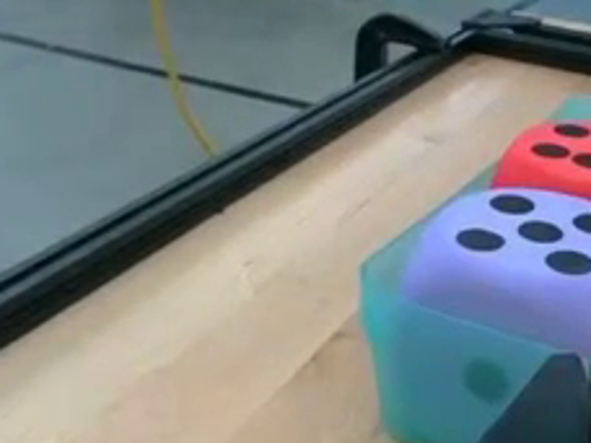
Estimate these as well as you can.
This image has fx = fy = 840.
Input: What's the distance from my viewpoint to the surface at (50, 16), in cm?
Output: 384.7
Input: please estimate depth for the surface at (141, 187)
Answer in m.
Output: 2.413
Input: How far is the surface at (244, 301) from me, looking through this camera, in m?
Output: 0.410
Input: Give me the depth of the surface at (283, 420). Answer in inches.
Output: 13.1
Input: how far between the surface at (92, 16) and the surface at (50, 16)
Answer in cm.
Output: 15.8
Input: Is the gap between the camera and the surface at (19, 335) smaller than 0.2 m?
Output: No.
